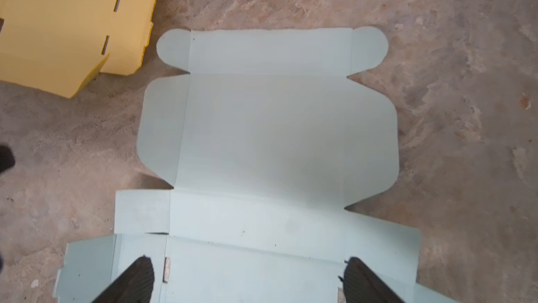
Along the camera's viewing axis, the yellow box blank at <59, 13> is 261 millimeters out.
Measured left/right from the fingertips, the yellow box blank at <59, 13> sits 200 millimeters left.
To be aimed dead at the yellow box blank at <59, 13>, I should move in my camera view up.
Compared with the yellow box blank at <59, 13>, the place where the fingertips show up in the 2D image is lower.
